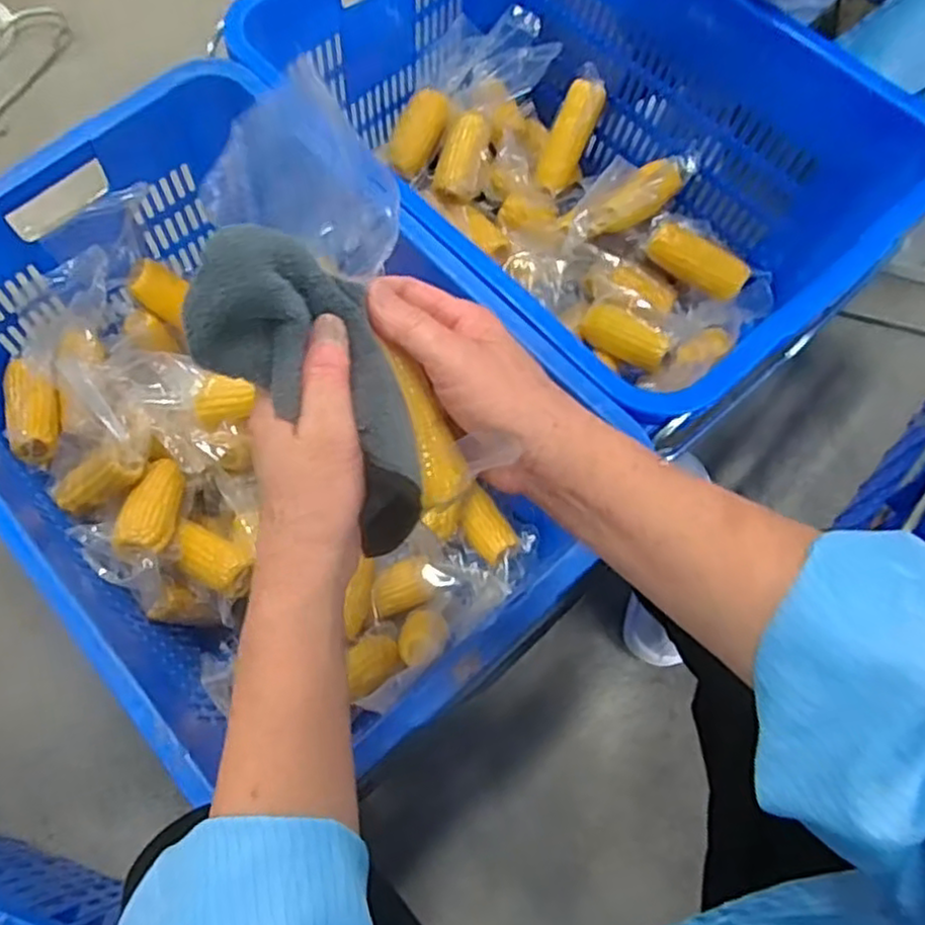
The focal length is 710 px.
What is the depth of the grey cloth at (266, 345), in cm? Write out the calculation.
Edges: (201, 253), (423, 506)
Actual span ≈ 15.7 cm
Span in the image = √((423 - 201)² + (506 - 253)²) = 337 px
Depth = focal length · actual span / span in the image = 710 · 15.7 / 337 = 33.1 cm
